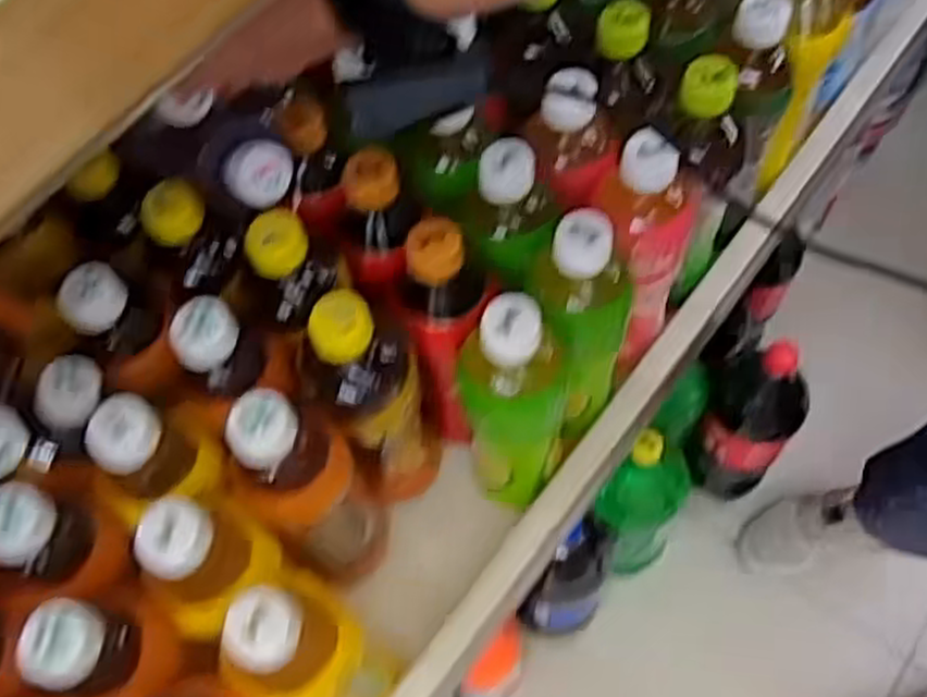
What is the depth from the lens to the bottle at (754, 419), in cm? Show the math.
Edge pixels: (795, 343), (699, 487)
Real size parallel to the image plane ~ 19.3 cm
Apparent size = sqrt((795 - 699)**2 + (487 - 343)**2) = 173 px
Focal length ~ 860 px
Depth = focal length * real size / apparent size = 860 * 19.3 / 173 = 95.9 cm
